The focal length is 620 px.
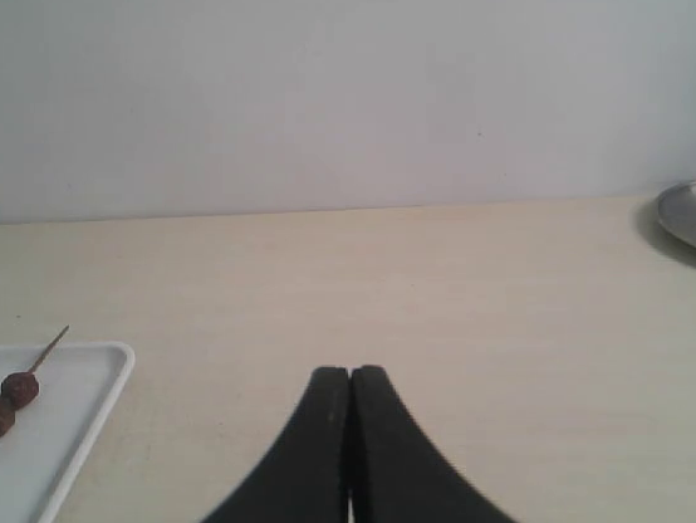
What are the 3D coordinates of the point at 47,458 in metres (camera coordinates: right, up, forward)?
(-0.190, -0.124, 0.399)

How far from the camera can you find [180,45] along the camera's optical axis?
62.1 centimetres

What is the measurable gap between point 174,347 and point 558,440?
29.0cm

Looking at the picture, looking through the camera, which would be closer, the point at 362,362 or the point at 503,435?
the point at 503,435

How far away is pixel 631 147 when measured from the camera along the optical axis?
655 millimetres

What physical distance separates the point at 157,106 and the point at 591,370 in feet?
1.616

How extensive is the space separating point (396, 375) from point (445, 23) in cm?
35.3

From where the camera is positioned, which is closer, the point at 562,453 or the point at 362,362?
the point at 562,453

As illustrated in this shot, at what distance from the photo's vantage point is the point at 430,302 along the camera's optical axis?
20.73 inches

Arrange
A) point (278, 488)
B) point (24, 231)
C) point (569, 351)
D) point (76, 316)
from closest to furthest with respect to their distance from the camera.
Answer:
1. point (278, 488)
2. point (569, 351)
3. point (76, 316)
4. point (24, 231)

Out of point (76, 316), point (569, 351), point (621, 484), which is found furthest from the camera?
point (76, 316)

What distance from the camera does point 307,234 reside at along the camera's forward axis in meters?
0.656

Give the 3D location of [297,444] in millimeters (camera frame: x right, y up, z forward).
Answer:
(-7, -26, 88)

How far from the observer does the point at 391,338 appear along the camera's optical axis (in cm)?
48.6

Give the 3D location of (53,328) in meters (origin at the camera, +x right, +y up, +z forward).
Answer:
(-0.249, -0.057, 0.528)

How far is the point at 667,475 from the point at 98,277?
1.634 ft

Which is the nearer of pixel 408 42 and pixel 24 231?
pixel 408 42

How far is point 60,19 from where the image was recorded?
2.019 ft

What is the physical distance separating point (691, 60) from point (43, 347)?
0.643 meters

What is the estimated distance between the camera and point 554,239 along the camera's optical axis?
61.4 centimetres

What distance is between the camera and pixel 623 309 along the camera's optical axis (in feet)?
1.649

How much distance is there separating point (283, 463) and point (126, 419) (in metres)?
0.379

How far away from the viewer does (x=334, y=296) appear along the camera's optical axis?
21.49 inches
